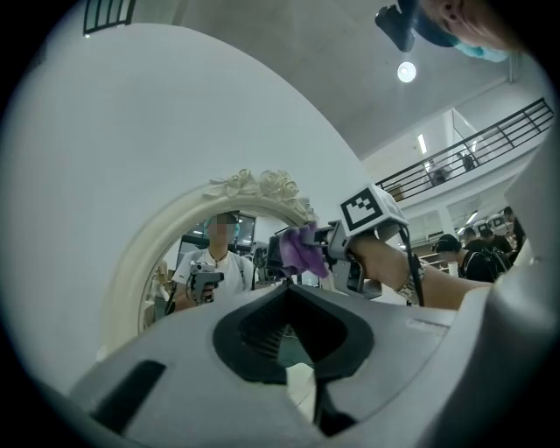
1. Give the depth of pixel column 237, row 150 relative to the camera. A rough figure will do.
290 mm
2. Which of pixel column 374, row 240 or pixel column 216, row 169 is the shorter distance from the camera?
pixel column 374, row 240
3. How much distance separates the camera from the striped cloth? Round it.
striped cloth not visible
